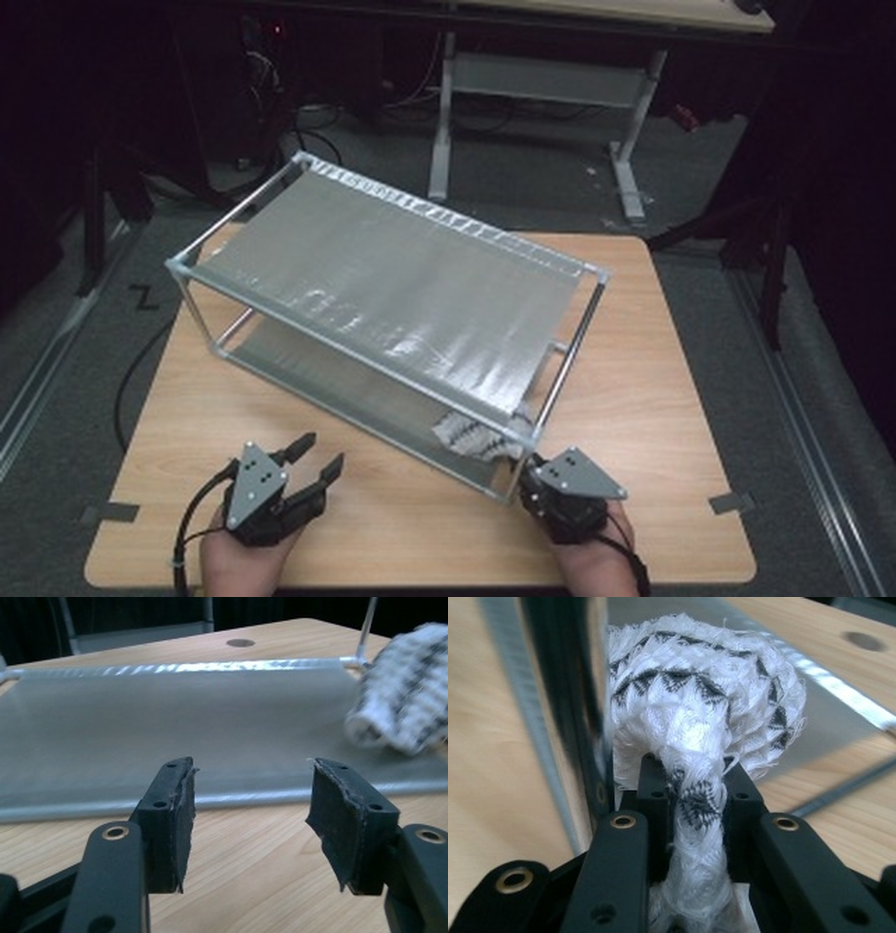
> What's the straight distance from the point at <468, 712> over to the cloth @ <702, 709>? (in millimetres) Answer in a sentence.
A string stretched from the point at <468, 712> to the cloth @ <702, 709> would measure 193 millimeters.
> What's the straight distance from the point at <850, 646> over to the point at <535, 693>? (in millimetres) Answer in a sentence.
A string stretched from the point at <850, 646> to the point at <535, 693> would measure 352 millimeters.
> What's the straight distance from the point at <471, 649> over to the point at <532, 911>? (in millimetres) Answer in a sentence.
A string stretched from the point at <471, 649> to the point at <532, 911> would measure 284 millimeters.
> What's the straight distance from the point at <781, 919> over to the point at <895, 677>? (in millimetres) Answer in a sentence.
A string stretched from the point at <781, 919> to the point at <895, 677> would measure 360 millimeters.
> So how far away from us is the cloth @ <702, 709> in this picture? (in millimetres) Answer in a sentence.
Looking through the camera, the cloth @ <702, 709> is about 86 millimeters away.
